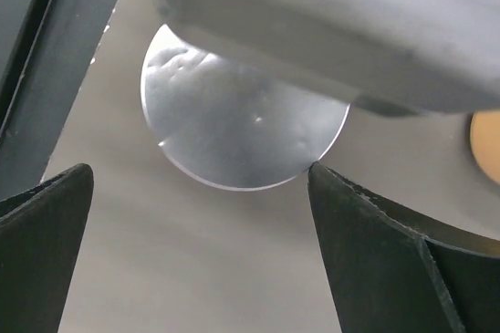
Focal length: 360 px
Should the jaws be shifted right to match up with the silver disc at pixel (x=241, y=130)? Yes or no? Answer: yes
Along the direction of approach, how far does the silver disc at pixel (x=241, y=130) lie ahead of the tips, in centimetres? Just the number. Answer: 0.8
